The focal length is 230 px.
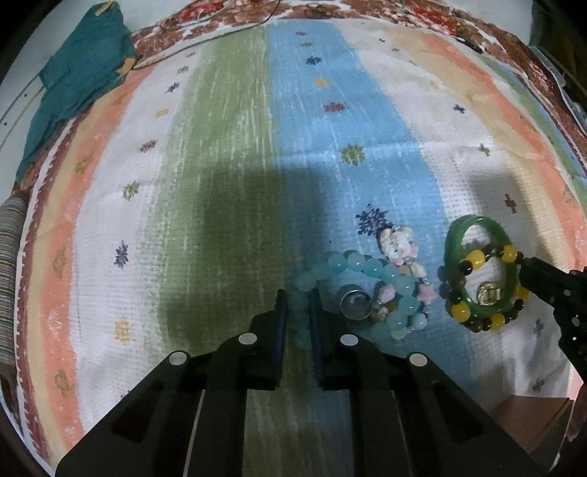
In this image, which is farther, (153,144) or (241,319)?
(153,144)

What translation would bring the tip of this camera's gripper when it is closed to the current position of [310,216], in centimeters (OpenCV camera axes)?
(0.9, -5.1, 1.3)

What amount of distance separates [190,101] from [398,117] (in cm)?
22.0

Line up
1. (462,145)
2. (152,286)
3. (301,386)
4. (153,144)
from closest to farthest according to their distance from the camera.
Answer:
(301,386) → (152,286) → (462,145) → (153,144)

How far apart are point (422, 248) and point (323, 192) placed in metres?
0.076

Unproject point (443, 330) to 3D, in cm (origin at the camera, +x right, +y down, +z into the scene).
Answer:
(9.2, 5.5, 11.3)

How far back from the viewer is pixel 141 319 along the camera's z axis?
121 millimetres

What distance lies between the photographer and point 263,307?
125 millimetres

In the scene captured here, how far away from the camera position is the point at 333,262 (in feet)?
0.429

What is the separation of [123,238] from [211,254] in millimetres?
87

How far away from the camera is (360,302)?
0.400ft

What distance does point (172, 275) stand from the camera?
0.132 m

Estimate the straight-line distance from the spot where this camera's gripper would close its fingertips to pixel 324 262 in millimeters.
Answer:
28

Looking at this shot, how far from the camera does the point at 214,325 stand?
0.121 m

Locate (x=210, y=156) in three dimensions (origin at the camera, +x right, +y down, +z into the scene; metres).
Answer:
(-0.071, -0.070, 0.166)

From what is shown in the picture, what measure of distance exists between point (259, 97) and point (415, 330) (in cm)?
23.7

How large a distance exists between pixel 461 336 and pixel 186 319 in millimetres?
177

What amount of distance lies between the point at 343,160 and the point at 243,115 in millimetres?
104

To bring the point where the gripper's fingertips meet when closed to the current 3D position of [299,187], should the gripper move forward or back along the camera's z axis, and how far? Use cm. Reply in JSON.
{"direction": "forward", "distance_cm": 2.1}

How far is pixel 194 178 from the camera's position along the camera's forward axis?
0.521ft

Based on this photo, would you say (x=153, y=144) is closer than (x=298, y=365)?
No

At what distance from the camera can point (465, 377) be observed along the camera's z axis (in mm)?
98

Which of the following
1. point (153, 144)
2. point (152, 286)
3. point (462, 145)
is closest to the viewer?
point (152, 286)

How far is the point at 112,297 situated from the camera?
12.7 centimetres

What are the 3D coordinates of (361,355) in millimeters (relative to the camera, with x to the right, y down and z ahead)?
(21, 37, 66)

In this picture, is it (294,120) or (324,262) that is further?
(294,120)

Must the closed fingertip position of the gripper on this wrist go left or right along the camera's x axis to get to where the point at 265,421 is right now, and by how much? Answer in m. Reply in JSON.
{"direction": "left", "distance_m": 0.018}
